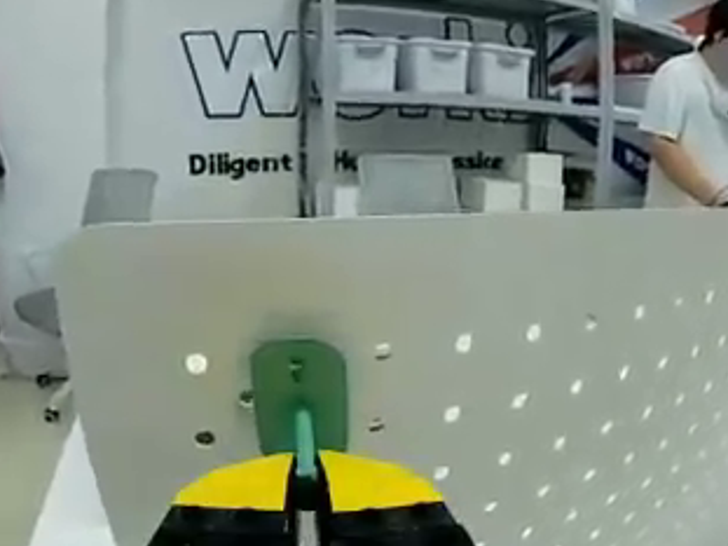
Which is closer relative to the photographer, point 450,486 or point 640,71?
point 450,486

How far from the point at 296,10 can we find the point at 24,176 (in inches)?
62.60

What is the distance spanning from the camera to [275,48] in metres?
2.29

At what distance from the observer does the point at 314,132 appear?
2361 mm

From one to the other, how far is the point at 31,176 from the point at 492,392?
7.736ft

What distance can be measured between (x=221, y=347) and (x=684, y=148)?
158.5cm

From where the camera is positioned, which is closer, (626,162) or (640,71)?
(640,71)

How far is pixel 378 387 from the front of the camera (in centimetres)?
14.4

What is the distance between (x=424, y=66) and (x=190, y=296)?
2.08m

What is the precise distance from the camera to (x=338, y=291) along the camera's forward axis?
0.13m

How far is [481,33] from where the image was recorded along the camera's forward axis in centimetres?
259.2

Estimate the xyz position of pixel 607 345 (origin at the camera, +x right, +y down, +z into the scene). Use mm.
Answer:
(91, 28, 168)

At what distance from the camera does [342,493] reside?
0.09 m

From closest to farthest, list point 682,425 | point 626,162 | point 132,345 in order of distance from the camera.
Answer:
point 132,345, point 682,425, point 626,162

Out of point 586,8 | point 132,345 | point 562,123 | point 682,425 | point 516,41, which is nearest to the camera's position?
point 132,345

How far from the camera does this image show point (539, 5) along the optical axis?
2.26m

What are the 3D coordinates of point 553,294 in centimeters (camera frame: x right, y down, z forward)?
(6.2, 0.8, 15.2)

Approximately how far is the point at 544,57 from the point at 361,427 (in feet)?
10.14

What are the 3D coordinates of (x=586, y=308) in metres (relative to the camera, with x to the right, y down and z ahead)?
(0.077, 0.013, 0.159)

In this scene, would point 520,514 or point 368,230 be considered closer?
point 368,230

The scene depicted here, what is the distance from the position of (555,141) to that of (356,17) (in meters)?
1.49

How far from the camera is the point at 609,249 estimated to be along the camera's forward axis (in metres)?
0.15

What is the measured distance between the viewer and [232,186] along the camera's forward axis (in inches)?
95.58
